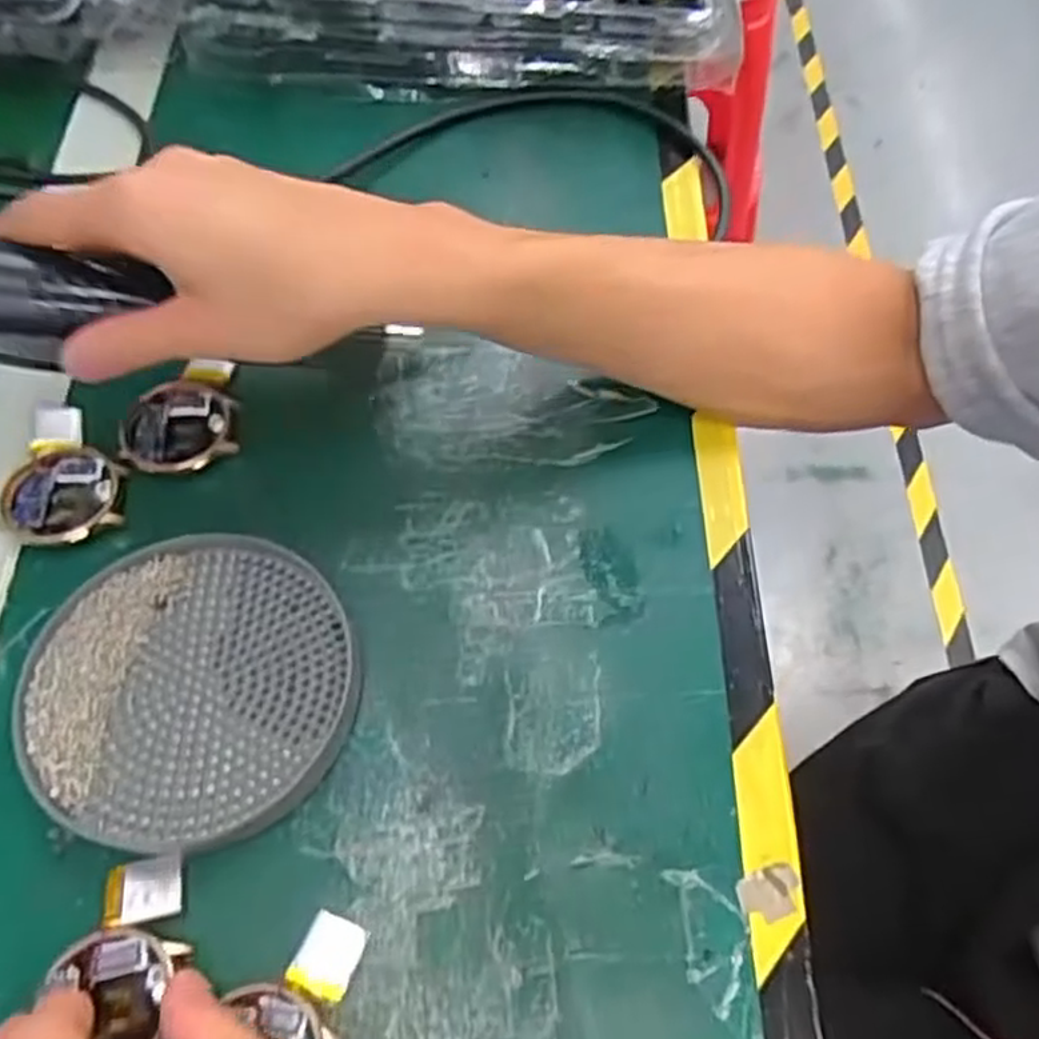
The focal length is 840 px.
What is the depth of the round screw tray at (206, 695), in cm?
31.3
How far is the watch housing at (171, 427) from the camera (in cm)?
36.5
